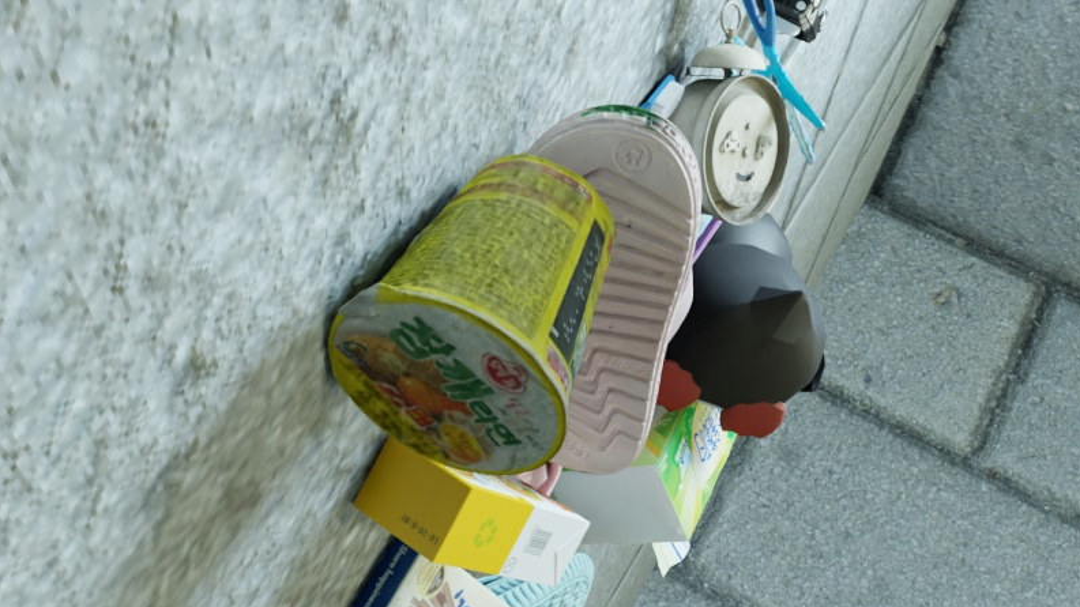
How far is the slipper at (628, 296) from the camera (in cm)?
64.5
